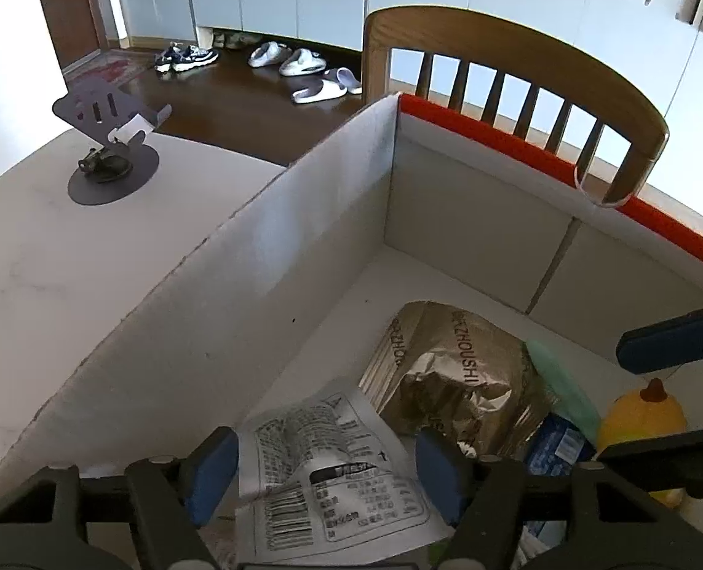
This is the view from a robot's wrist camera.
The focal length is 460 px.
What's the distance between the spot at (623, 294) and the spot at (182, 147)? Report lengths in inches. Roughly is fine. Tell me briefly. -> It's about 13in.
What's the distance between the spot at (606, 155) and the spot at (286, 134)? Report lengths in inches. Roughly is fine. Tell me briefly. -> It's about 51in.
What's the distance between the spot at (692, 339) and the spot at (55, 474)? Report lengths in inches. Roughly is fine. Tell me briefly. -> It's about 8in.
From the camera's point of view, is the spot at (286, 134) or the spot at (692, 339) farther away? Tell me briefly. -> The spot at (286, 134) is the more distant one.
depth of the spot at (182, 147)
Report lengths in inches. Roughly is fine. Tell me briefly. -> Its depth is about 14in.
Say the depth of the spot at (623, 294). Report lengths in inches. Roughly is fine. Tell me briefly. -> Looks like 8in.
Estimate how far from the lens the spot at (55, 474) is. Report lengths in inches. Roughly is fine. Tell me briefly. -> It's about 3in away.
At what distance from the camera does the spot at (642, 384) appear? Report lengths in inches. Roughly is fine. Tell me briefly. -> The camera is 9in from the spot at (642, 384).
